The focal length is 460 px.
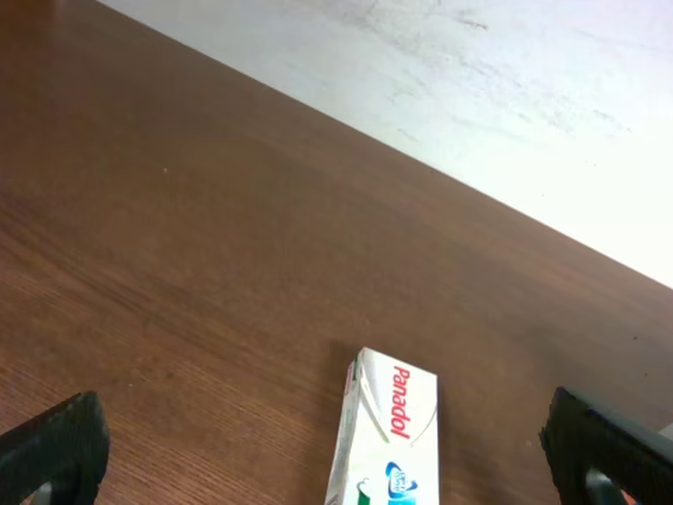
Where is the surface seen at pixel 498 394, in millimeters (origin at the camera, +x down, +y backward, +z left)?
(104, -333, -118)

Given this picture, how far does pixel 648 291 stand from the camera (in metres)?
0.56

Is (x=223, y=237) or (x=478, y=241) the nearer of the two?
(x=223, y=237)

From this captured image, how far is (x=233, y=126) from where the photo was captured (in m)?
0.49

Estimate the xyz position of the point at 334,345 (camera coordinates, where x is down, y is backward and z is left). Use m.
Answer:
(0.064, -0.311, 0.002)

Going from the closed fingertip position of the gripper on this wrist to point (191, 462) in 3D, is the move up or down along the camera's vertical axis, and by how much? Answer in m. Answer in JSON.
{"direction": "down", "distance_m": 0.069}

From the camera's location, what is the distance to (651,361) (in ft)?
1.47

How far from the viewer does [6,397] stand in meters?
0.21

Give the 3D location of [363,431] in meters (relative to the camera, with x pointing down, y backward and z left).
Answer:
(0.093, -0.237, -0.014)

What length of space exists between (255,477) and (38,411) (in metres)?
0.11

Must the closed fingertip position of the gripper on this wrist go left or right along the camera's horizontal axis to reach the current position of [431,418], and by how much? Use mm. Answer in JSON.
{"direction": "right", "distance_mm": 56}

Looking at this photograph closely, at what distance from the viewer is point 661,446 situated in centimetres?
6.8

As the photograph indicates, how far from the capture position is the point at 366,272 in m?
0.39

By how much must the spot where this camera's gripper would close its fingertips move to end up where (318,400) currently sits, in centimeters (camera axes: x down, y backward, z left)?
(5.5, -17.9, 0.9)

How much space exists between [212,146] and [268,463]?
311 mm

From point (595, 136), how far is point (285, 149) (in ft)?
1.18

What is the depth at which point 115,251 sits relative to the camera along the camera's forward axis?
30.2 cm

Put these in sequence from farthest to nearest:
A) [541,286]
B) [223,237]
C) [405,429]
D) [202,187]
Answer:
1. [541,286]
2. [202,187]
3. [223,237]
4. [405,429]

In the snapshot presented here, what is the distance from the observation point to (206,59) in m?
0.60

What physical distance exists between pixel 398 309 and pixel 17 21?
20.33 inches

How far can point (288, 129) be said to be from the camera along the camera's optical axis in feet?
1.75

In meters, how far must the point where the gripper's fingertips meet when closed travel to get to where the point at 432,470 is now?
0.17

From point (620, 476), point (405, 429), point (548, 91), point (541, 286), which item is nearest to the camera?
point (620, 476)

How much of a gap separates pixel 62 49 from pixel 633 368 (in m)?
0.66

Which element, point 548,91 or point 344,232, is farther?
point 548,91

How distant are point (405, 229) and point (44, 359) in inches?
12.92
